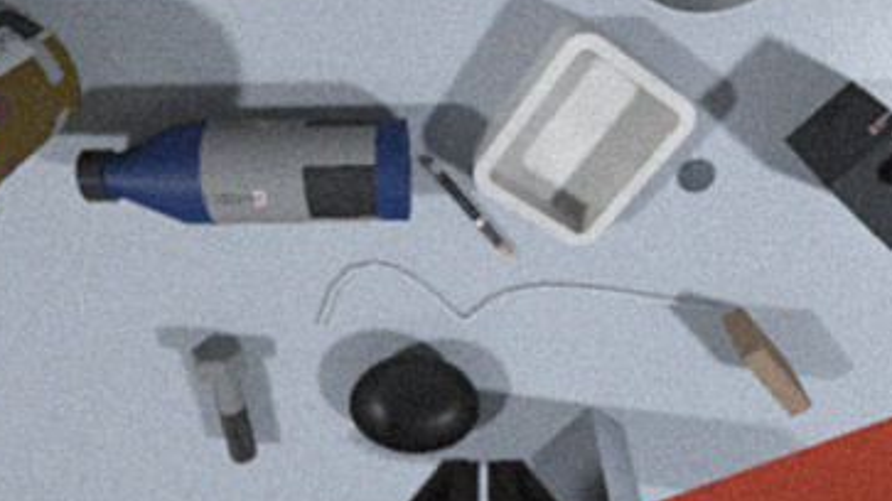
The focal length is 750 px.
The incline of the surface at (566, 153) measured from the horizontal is 0 degrees.
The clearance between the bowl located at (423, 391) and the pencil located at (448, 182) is 84 mm.
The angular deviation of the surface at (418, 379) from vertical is 90 degrees.
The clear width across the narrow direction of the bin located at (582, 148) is 70 mm.
